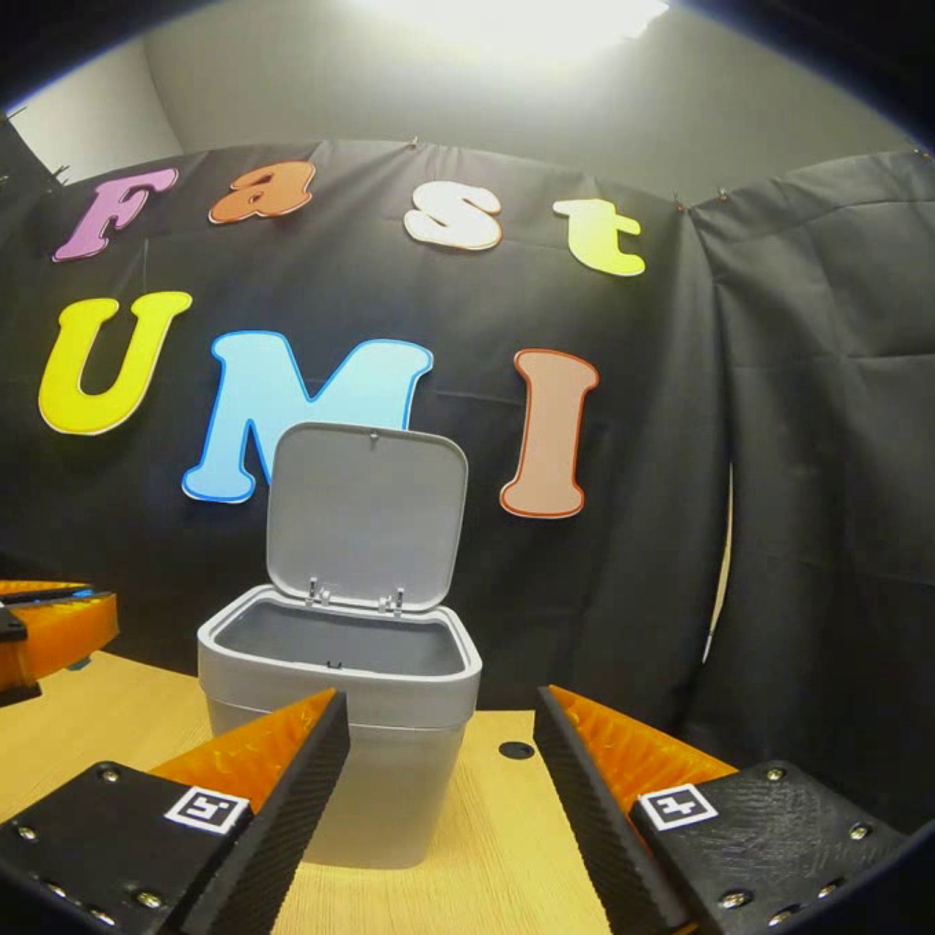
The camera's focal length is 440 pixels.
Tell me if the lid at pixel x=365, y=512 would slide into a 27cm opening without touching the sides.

Yes

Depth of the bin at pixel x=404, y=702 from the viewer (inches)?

9.7

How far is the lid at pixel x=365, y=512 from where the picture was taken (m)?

0.436

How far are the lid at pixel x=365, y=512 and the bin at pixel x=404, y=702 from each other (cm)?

23.7

